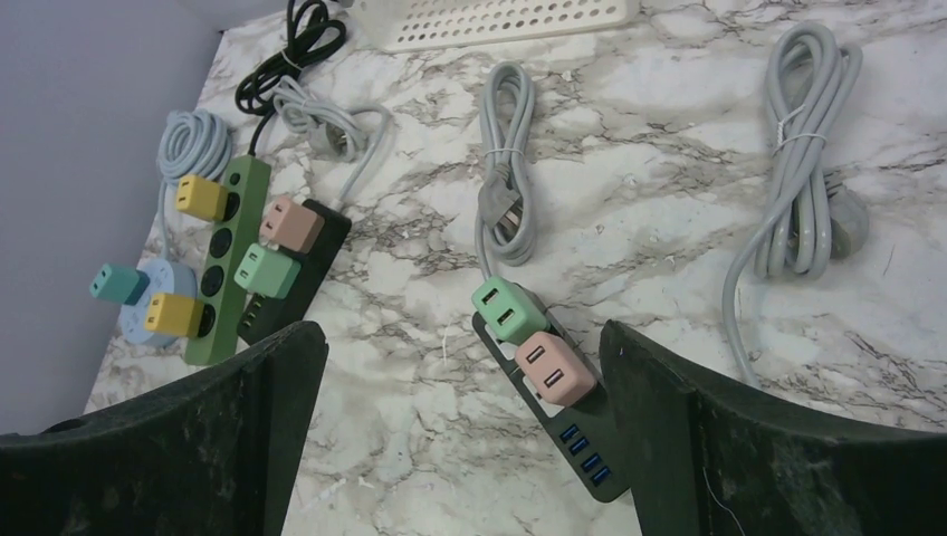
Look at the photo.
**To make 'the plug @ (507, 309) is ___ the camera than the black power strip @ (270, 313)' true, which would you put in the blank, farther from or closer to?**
Closer to

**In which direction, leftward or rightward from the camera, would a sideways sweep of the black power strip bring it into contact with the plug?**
Rightward

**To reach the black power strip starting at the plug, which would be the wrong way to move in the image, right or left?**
Right

